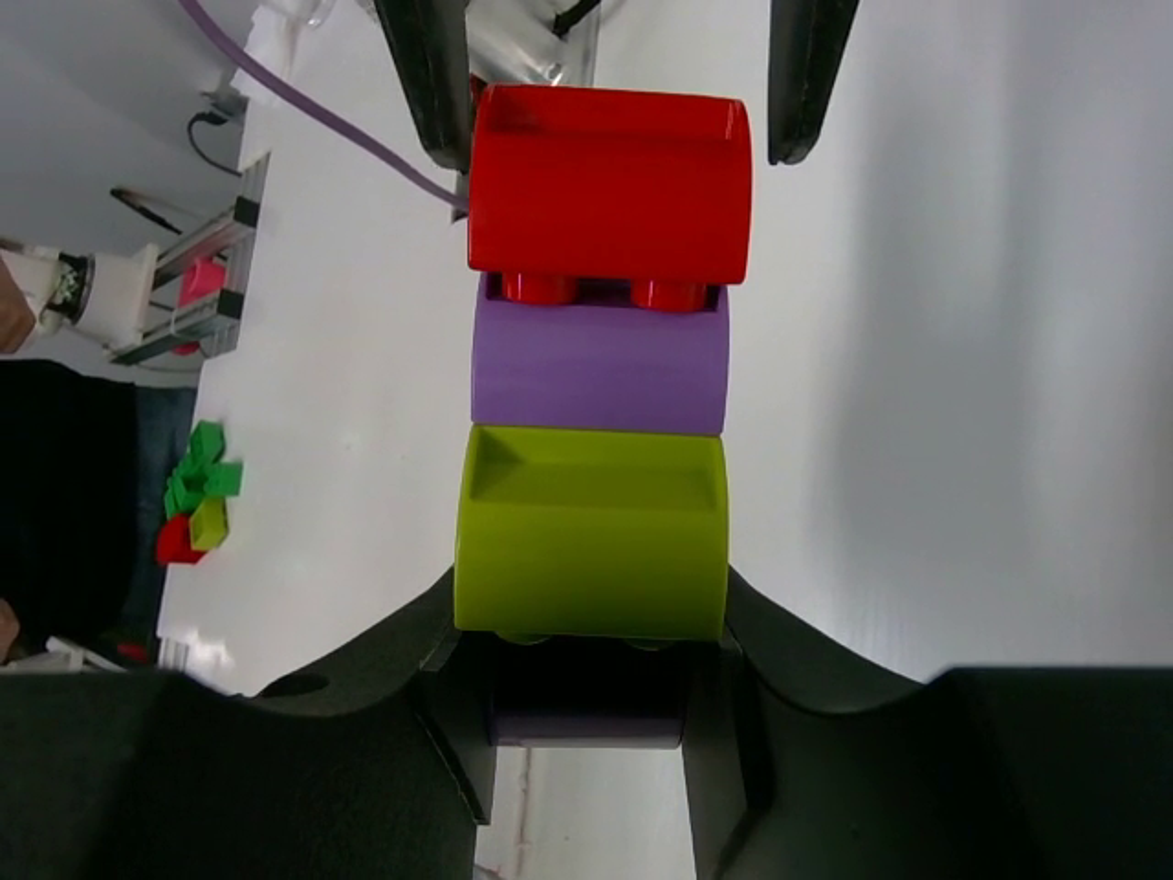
Q: If you cropped rows off the top of the photo one at a time, which of the green lego @ x=592, y=532 or the purple brick @ x=609, y=365 would disappear first?
A: the purple brick
Q: Suppose the photo is turned upside down. Does the purple brick @ x=609, y=365 end up nearer the bottom than the green lego @ x=592, y=532?
A: yes
